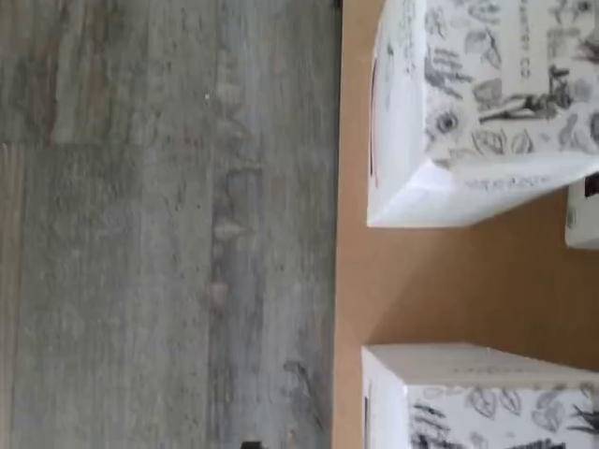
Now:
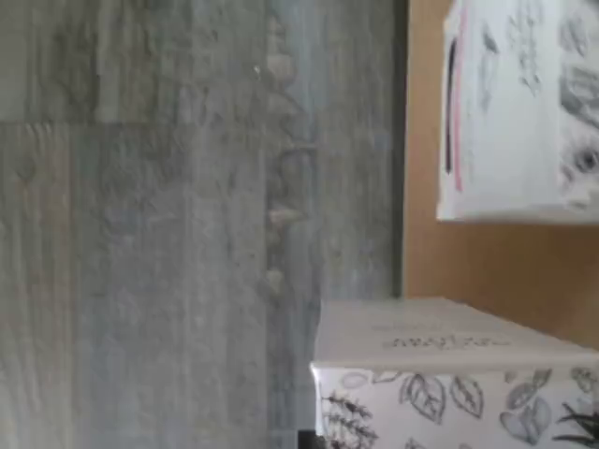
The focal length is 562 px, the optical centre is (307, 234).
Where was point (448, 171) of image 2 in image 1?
[371, 174]
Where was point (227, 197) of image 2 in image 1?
[175, 213]
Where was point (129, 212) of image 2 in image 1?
[78, 226]
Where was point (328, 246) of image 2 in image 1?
[271, 261]
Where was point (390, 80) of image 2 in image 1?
[330, 109]
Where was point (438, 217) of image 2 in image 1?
[368, 221]
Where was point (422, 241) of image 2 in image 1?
[352, 248]
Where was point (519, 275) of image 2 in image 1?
[442, 280]
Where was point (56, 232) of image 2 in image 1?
[6, 244]
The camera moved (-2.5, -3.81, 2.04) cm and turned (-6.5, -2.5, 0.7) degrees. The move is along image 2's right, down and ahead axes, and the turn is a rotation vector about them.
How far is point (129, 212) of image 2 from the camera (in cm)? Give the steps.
In image 1: (78, 226)
Lens distortion: small
Without the rotation = (78, 226) rotated by (6.5, 2.5, -0.7) degrees = (104, 165)
Disparity in y = 165 - 212 = -47 px
Pixels from centre = 165 - 234 = -69 px
Depth = (focal length * move down - pixels from centre * move ahead) / disparity = (562 * (-3.81) - (-69) * 2.04) / (-47) = (-2141.22 - (-140.76)) / (-47) = -2000.46 / (-47) = 42.6 cm
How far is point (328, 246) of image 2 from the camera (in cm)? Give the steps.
In image 1: (271, 261)
Lens distortion: small
Without the rotation = (271, 261) rotated by (6.5, 2.5, -0.7) degrees = (296, 197)
Disparity in y = 197 - 246 = -49 px
Pixels from centre = 197 - 234 = -37 px
Depth = (focal length * move down - pixels from centre * move ahead) / disparity = (562 * (-3.81) - (-37) * 2.04) / (-49) = (-2141.22 - (-75.48)) / (-49) = -2065.74 / (-49) = 42.2 cm
